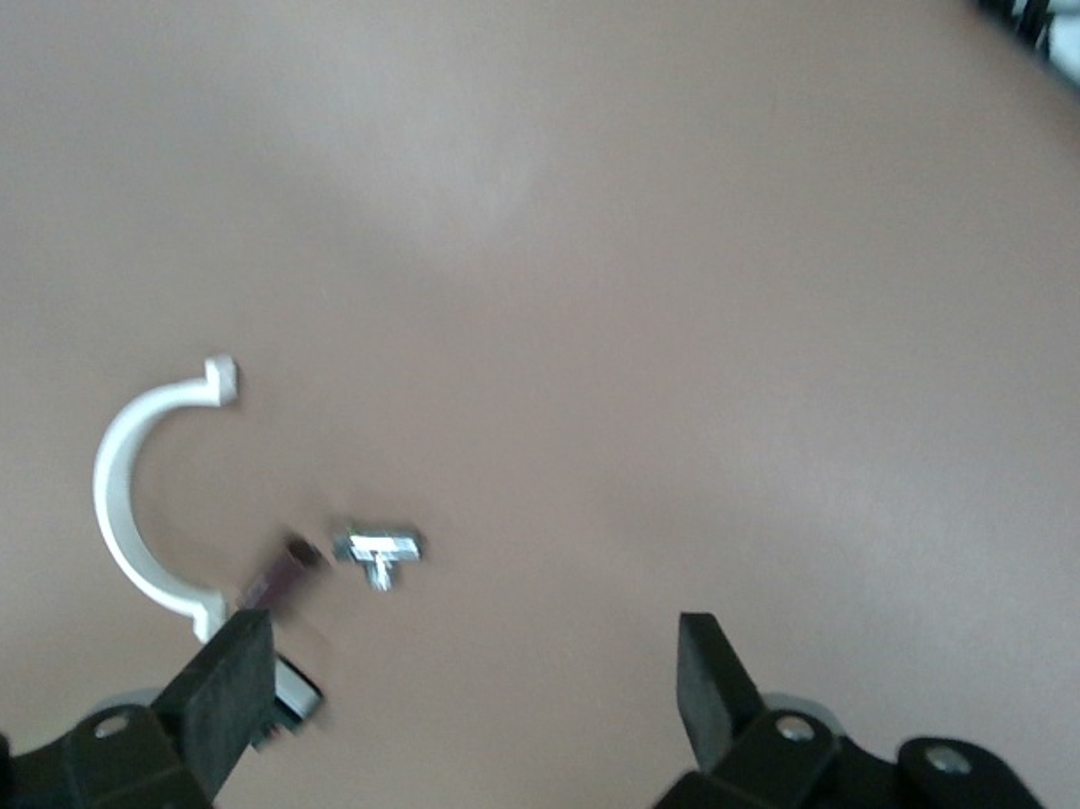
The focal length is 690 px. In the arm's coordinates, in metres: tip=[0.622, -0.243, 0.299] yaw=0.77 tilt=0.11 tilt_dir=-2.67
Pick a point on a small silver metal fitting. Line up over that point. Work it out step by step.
Small silver metal fitting: pixel (378, 550)
Where the gripper would land: (552, 457)
Gap right in the image ≈ -0.119 m
Gap up in the image ≈ -0.063 m
Image right, in the arm's axes = (cos(yaw), sin(yaw)) = (cos(0.77), sin(0.77)) = (0.718, 0.696)
Image up, in the arm's axes = (-sin(yaw), cos(yaw)) = (-0.696, 0.718)
Move = gap right × image right + gap up × image up = -0.119 × (0.718, 0.696) + (-0.063) × (-0.696, 0.718) = (-0.042, -0.128) m
New position = tip + move = (0.622, -0.243) + (-0.042, -0.128) = (0.580, -0.371) m
Distance to move = √((-0.042)² + (-0.128)²) = 0.135 m
Already lined up (within 0.02 m)? 0.135 ≥ 0.02, so no
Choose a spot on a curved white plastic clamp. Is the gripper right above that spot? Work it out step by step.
Curved white plastic clamp: pixel (114, 497)
Where the gripper would land: (552, 457)
Gap right in the image ≈ -0.318 m
Gap up in the image ≈ -0.029 m
Image right, in the arm's axes = (cos(yaw), sin(yaw)) = (cos(0.77), sin(0.77)) = (0.718, 0.696)
Image up, in the arm's axes = (-sin(yaw), cos(yaw)) = (-0.696, 0.718)
Move = gap right × image right + gap up × image up = -0.318 × (0.718, 0.696) + (-0.029) × (-0.696, 0.718) = (-0.208, -0.242) m
New position = tip + move = (0.622, -0.243) + (-0.208, -0.242) = (0.414, -0.485) m
Distance to move = √((-0.208)² + (-0.242)²) = 0.319 m
Lined up (within 0.02 m)? 0.319 ≥ 0.02, so no
